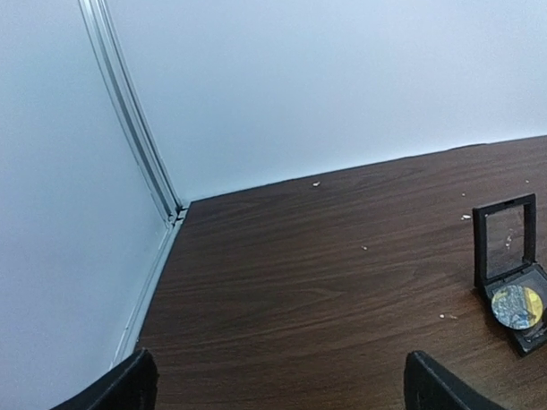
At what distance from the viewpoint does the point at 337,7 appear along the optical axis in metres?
0.367

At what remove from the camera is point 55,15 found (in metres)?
0.266

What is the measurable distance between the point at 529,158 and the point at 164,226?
611 mm

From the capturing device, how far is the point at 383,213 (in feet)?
1.103

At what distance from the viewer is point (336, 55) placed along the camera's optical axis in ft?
1.320

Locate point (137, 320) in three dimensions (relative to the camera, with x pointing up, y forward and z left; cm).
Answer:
(-12.0, 27.7, 14.3)

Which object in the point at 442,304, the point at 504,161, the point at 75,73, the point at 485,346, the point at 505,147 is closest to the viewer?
the point at 485,346

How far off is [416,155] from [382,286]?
0.279 metres

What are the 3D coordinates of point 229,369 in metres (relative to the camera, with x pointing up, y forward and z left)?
(-0.129, 0.212, 0.035)

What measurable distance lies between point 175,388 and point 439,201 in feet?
1.122

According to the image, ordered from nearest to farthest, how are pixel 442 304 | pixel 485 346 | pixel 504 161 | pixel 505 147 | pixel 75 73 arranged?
1. pixel 485 346
2. pixel 442 304
3. pixel 75 73
4. pixel 504 161
5. pixel 505 147

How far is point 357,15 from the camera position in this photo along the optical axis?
37.1 centimetres

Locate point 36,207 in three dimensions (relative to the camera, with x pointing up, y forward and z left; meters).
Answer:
(0.000, 0.232, 0.232)

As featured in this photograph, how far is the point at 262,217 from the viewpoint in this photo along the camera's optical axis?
39.2 centimetres

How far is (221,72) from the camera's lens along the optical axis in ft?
1.371

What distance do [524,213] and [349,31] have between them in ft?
1.105

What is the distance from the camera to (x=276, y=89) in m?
0.431

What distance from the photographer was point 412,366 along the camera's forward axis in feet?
0.276

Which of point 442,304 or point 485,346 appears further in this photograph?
point 442,304

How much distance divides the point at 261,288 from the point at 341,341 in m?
0.098

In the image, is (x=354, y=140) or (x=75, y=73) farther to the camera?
(x=354, y=140)

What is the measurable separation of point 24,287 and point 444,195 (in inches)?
18.21

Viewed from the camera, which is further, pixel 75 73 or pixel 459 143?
pixel 459 143
